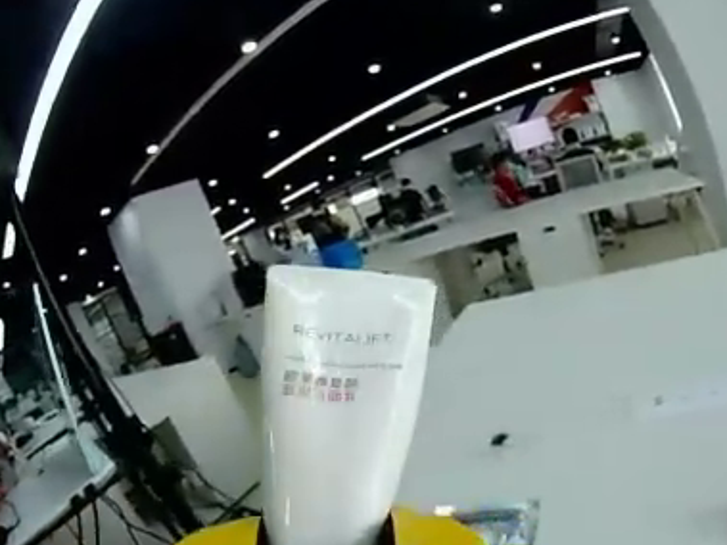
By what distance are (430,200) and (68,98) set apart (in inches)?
178.93

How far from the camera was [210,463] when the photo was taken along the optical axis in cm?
177.2

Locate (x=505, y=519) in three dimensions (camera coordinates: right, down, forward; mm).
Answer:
(151, 241, 337)

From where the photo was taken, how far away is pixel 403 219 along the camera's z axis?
18.367 ft

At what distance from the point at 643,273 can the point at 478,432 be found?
62.8 cm

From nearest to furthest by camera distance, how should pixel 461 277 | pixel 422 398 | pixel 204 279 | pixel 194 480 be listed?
1. pixel 422 398
2. pixel 194 480
3. pixel 461 277
4. pixel 204 279

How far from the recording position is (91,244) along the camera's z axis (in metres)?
4.761

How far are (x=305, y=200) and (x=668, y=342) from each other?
536.1 cm

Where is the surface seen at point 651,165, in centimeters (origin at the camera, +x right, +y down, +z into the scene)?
(331.4, -137.2, 371.3)

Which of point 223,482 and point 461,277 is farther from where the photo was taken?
point 461,277

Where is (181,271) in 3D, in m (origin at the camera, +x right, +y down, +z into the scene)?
(-2.142, -0.062, 4.474)

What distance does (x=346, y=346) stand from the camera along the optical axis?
3.49 inches

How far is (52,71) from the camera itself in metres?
1.481

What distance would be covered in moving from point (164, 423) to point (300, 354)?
78.01 inches

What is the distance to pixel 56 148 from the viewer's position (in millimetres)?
2662

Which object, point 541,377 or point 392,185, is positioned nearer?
point 541,377

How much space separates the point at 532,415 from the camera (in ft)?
1.654

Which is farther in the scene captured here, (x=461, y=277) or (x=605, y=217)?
(x=605, y=217)

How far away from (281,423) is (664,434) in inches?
18.31

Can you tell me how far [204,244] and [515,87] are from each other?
16.383ft

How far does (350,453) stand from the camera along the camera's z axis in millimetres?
85

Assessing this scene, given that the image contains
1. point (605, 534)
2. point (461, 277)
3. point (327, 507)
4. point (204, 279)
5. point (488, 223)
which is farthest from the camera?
point (204, 279)

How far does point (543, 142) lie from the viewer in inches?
173.38
